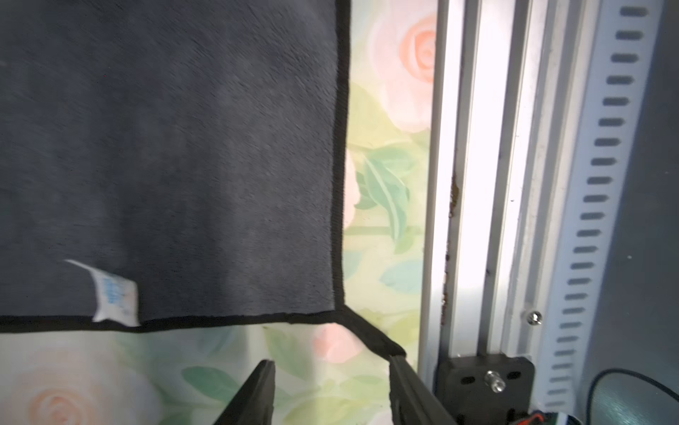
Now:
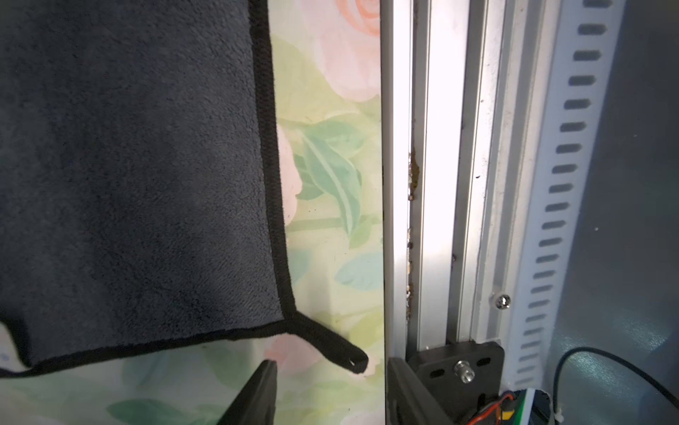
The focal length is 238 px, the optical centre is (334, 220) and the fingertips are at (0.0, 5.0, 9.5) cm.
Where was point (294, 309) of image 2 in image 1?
[343, 302]
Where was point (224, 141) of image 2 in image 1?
[305, 158]
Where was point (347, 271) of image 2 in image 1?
[391, 274]
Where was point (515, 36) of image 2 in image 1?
[549, 85]
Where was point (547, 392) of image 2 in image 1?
[580, 418]
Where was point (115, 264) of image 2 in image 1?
[211, 248]
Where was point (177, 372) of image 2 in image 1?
[241, 347]
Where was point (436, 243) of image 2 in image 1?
[471, 257]
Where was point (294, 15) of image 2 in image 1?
[368, 67]
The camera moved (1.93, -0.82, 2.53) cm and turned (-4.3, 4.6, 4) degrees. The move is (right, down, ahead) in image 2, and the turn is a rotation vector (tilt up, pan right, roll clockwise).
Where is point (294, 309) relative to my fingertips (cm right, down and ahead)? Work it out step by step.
In image 1: (343, 302)
Lens distortion: small
Corrected for the turn = (343, 302) rotated by (4.3, -4.6, -4) degrees = (329, 282)
Disparity in x = 329 - 294 = 35 px
Pixels from centre = 329 - 334 = -5 px
Depth = (focal length * move right - pixels from centre * move ahead) / disparity = (238 * 1.93 - (-5) * 2.53) / 35 = (459.34 - (-12.65)) / 35 = 471.99 / 35 = 13.5 cm
Right of the camera ~ -2.2 cm
Down from the camera ~ 4.7 cm
Offset = (right, down, depth) - fingertips = (-2.2, 4.7, 13.5) - (0.0, 5.0, 9.5) = (-2.2, -0.3, 4.0) cm
Between the fingers? no
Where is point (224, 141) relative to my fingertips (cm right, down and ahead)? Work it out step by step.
In image 1: (305, 158)
Lens distortion: small
Corrected for the turn = (305, 158) rotated by (4.3, -4.6, -4) degrees = (279, 140)
Disparity in x = 279 - 224 = 55 px
Pixels from centre = 279 - 334 = -55 px
Depth = (focal length * move right - pixels from centre * move ahead) / disparity = (238 * 1.93 - (-55) * 2.53) / 55 = (459.34 - (-139.15)) / 55 = 598.49 / 55 = 10.9 cm
Right of the camera ~ -5.1 cm
Down from the camera ~ -3.4 cm
Offset = (right, down, depth) - fingertips = (-5.1, -3.4, 10.9) - (0.0, 5.0, 9.5) = (-5.1, -8.4, 1.4) cm
Between the fingers? no
